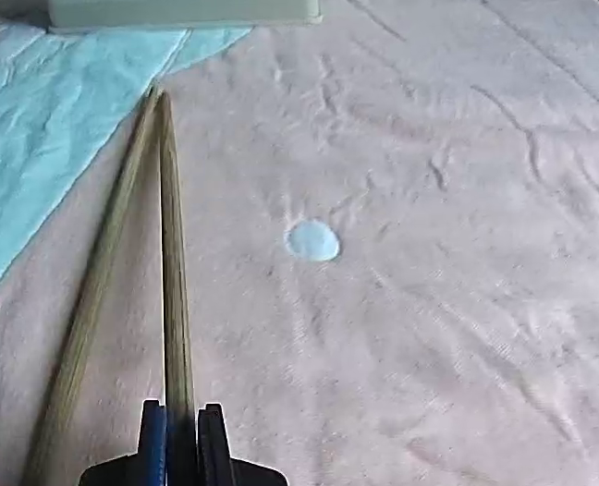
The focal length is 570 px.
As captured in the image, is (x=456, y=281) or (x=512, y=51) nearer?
(x=456, y=281)

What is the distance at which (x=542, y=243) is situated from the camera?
21.8 centimetres

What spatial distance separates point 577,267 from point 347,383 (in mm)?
111

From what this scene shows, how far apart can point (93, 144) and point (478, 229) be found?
179 mm

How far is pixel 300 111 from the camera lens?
279mm

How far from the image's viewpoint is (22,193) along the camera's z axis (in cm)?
23.1

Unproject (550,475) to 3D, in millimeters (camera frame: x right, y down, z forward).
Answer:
(78, 66, 149)

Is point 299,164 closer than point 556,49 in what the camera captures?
Yes

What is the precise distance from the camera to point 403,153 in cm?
25.6

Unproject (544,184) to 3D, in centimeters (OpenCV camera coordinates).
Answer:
(11.5, -2.8, 24.6)

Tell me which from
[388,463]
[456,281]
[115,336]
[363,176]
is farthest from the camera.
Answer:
[363,176]

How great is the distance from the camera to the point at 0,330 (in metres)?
0.178

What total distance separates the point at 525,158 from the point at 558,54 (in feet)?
0.486

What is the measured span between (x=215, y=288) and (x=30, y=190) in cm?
10.5

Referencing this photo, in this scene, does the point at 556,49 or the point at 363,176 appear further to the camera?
the point at 556,49

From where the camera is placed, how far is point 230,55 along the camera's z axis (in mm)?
323

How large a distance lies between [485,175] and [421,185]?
3.4 centimetres

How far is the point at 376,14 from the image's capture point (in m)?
0.376

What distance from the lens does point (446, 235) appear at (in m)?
0.219

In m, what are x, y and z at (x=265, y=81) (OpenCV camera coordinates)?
(-0.016, -0.087, 0.300)

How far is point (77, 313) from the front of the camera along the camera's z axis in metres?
0.184

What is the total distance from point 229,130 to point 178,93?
47 millimetres

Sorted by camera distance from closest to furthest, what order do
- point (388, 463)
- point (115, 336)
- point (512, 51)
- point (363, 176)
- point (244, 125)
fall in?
point (388, 463) → point (115, 336) → point (363, 176) → point (244, 125) → point (512, 51)
